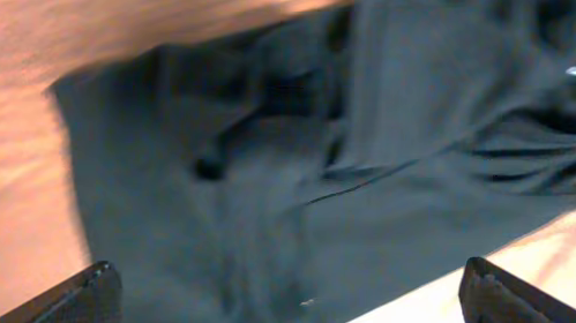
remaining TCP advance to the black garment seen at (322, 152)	13cm
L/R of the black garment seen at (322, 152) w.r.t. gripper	right
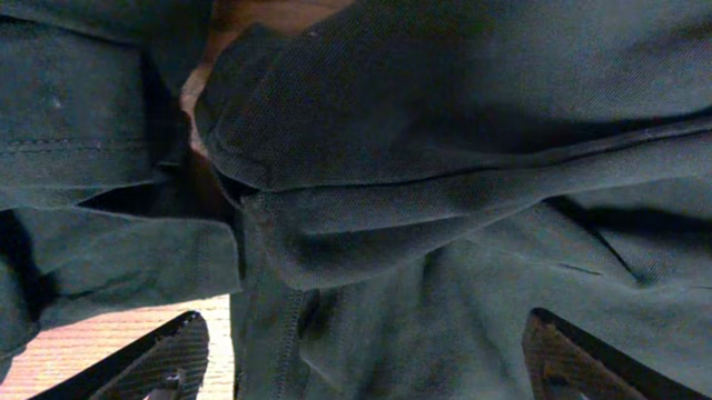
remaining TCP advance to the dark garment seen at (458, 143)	5cm
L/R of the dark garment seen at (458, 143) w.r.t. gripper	right
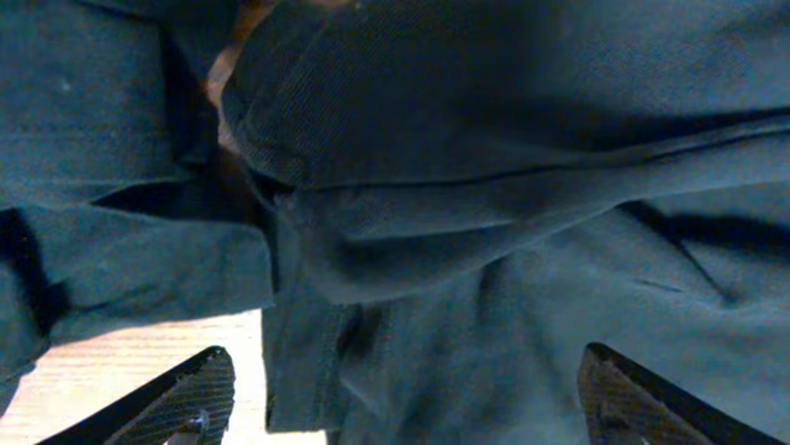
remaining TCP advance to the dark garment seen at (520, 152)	4cm
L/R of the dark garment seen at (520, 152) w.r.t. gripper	right
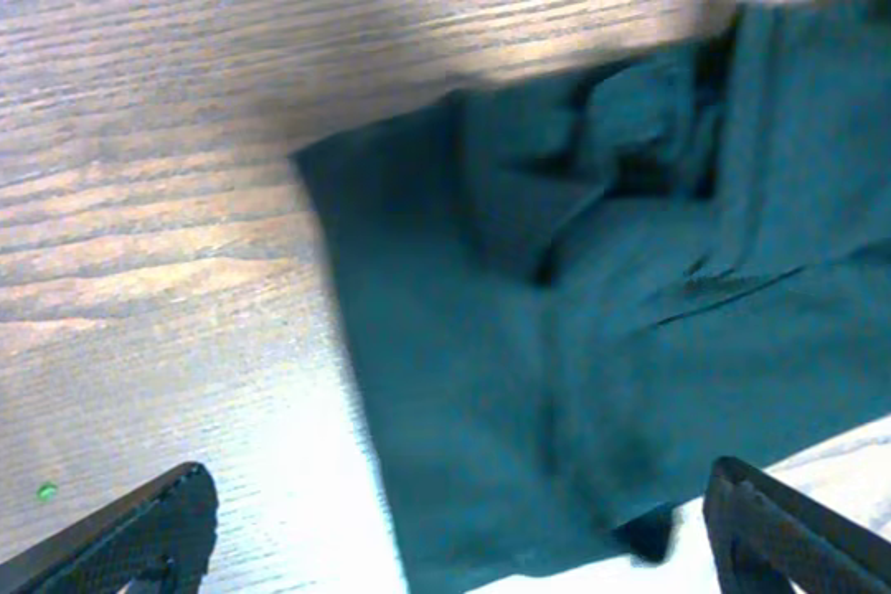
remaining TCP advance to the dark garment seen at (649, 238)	16cm
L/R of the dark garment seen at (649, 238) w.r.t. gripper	right
